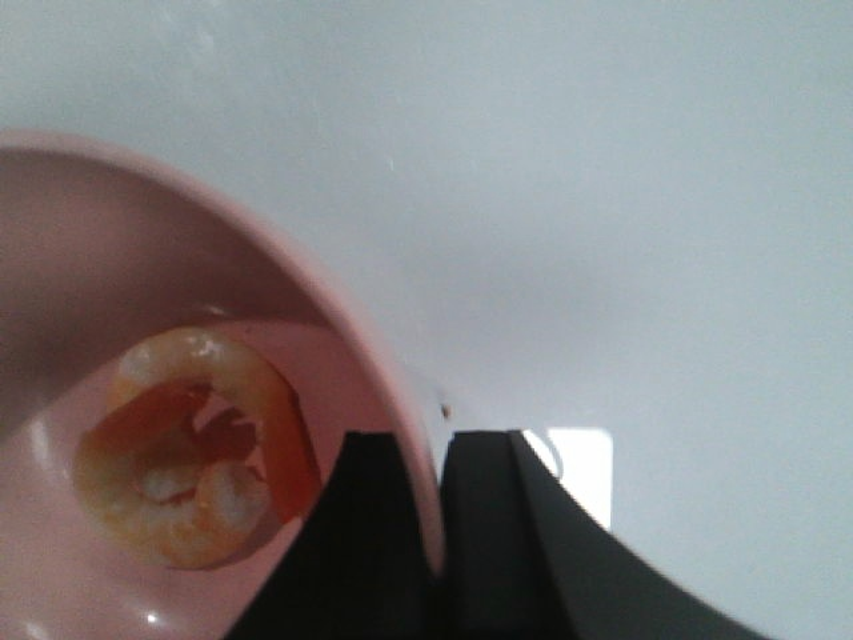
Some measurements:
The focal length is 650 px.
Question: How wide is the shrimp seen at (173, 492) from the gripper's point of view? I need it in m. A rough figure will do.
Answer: 0.06

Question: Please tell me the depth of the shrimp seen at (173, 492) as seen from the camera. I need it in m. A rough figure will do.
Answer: 0.16

